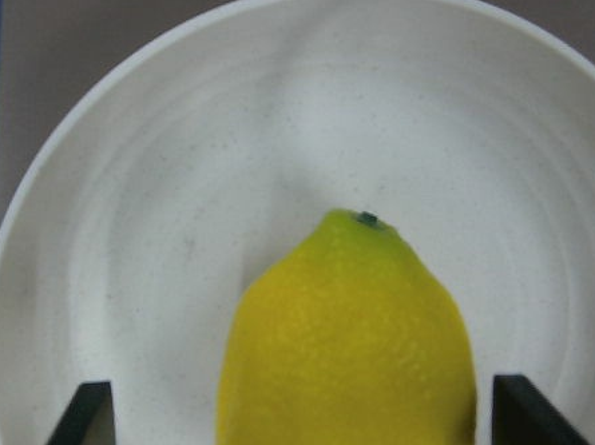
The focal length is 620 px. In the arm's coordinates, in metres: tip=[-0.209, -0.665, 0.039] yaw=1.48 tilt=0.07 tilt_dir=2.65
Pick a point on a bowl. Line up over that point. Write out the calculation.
Bowl: at (420, 107)
Where the gripper would land: (298, 392)
Error right in the picture ≈ 0.039 m
Error up in the picture ≈ 0.074 m
Picture right, in the arm's axes = (cos(yaw), sin(yaw)) = (cos(1.48), sin(1.48)) = (0.091, 0.996)
Picture up, in the arm's axes = (-sin(yaw), cos(yaw)) = (-0.996, 0.091)
Move = error right * picture right + error up * picture up = 0.039 * (0.091, 0.996) + 0.074 * (-0.996, 0.091) = (-0.070, 0.046) m
New position = tip + move = (-0.209, -0.665) + (-0.070, 0.046) = (-0.279, -0.619) m
Length of the move = sqrt((-0.070)^2 + 0.046^2) = 0.084 m
Already lined up (within 0.02 m)? 0.084 >= 0.02, so no
